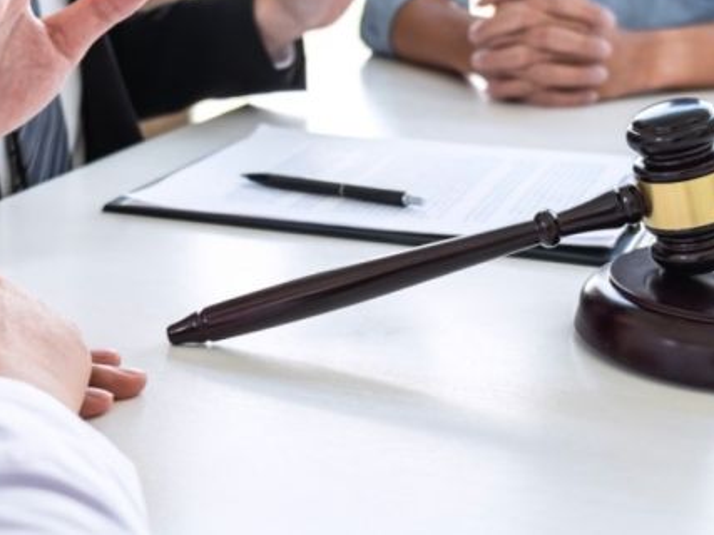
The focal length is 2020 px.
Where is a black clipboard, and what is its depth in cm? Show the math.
Position in the image: (373, 236)
Endpoints: (102, 206), (634, 246)
Apparent span = sqrt((634 - 102)**2 + (246 - 206)**2) = 534 px
True span ~ 29.1 cm
Distance from the camera = focal length * true span / apparent span = 2020 * 29.1 / 534 = 110.1 cm
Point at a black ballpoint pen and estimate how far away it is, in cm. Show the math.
Position in the image: (333, 189)
Endpoints: (244, 176), (422, 201)
Apparent span = sqrt((422 - 244)**2 + (201 - 176)**2) = 180 px
True span ~ 10.6 cm
Distance from the camera = focal length * true span / apparent span = 2020 * 10.6 / 180 = 119.0 cm
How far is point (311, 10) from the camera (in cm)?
150.3
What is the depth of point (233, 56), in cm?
151.9
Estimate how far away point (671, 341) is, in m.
0.939
